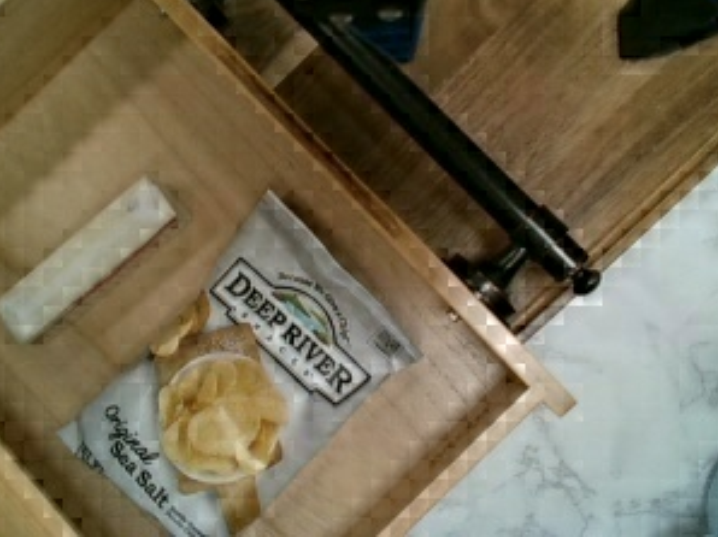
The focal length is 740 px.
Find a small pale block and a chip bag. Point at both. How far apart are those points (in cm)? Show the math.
Small pale block: at (85, 256), depth ~ 41.9 cm
Chip bag: at (242, 372), depth ~ 40.7 cm
Offset across the image ~ 11.0 cm
Depth offset = 41.9 - 40.7 = 1.2 cm
Straight-line distance = sqrt(offset across the image**2 + depth offset**2) = sqrt(11.0**2 + 1.2**2) = 11.1 cm
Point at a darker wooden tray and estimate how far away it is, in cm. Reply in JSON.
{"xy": [574, 114], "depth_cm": 45.6}
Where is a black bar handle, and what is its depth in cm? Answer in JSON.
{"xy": [430, 140], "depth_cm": 39.2}
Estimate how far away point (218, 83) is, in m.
0.464
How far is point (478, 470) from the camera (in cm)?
45.8
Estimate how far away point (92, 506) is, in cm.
43.1
